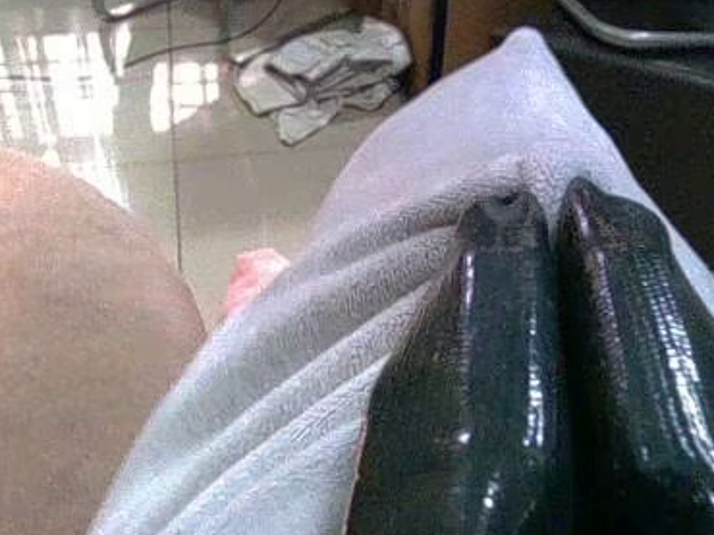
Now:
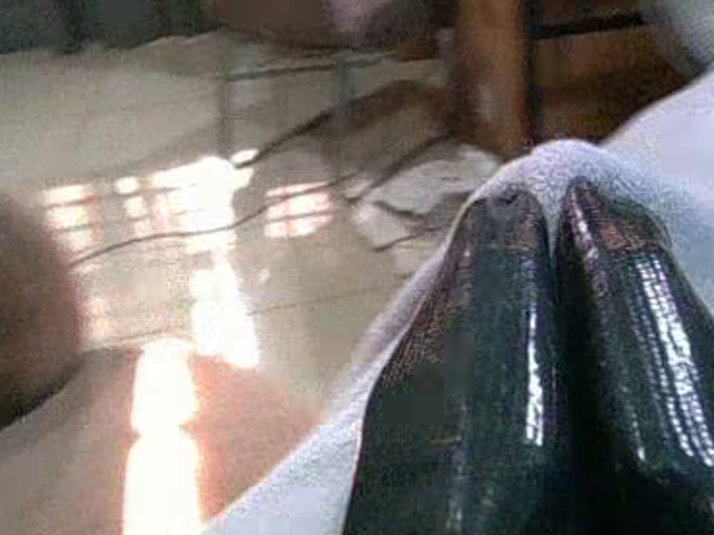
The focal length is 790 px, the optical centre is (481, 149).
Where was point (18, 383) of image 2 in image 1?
out of view
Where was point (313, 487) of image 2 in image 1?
on the gripper
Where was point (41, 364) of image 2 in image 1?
out of view
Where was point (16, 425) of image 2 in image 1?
out of view
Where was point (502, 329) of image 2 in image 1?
on the gripper
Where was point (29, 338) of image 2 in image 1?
out of view
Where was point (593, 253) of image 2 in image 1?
on the gripper
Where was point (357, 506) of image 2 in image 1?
on the gripper
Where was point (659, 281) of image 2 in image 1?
on the gripper
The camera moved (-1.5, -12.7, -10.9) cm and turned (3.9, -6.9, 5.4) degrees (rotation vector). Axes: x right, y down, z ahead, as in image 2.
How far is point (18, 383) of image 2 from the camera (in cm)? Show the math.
Match in image 1: out of view, so can't triangulate
Depth ~ 70.1 cm
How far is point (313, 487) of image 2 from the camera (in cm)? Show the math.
Match in image 1: it moves with the camera, so can't triangulate
Depth ~ 8.1 cm
